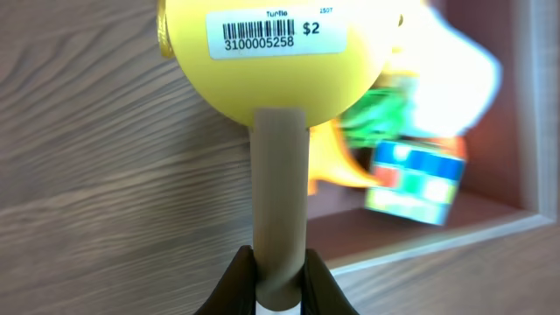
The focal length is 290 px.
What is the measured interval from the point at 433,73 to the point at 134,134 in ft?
0.80

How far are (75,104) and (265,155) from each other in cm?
24.4

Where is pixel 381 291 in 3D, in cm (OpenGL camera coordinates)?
(10.6, -14.2, -30.0)

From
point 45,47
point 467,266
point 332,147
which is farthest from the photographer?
point 467,266

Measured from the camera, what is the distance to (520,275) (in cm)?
31.7

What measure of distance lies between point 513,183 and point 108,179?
334 millimetres

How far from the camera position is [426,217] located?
216mm

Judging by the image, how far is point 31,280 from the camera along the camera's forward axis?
0.839ft

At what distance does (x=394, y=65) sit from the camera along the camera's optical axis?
0.20m

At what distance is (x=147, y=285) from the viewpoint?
0.27 meters

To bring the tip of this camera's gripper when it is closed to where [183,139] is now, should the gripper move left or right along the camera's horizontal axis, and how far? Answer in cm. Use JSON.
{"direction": "left", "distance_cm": 8.6}

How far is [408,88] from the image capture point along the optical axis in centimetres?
20.4

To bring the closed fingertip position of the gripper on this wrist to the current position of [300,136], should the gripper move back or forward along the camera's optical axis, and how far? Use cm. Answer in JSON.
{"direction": "back", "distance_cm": 3.0}

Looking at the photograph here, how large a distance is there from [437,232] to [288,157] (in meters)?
0.19

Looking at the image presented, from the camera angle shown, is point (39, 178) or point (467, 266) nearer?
point (39, 178)

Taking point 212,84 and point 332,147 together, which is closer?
point 212,84

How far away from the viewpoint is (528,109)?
194mm

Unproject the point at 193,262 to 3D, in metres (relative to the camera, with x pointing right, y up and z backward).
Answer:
(-0.084, -0.100, -0.271)

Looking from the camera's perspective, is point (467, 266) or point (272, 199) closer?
point (272, 199)

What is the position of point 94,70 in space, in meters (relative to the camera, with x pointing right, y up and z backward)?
(-0.156, 0.073, -0.235)

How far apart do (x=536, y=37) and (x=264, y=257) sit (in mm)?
224

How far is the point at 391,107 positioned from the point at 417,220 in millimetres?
89

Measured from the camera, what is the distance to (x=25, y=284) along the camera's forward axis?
0.26m

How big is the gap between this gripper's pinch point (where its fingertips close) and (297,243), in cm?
2.3

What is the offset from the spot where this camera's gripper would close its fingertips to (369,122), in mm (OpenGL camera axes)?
(66, 60, -114)

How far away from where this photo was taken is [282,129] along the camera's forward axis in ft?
0.21

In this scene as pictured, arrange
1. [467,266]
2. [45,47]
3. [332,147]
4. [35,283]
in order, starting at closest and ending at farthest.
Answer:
1. [332,147]
2. [45,47]
3. [35,283]
4. [467,266]
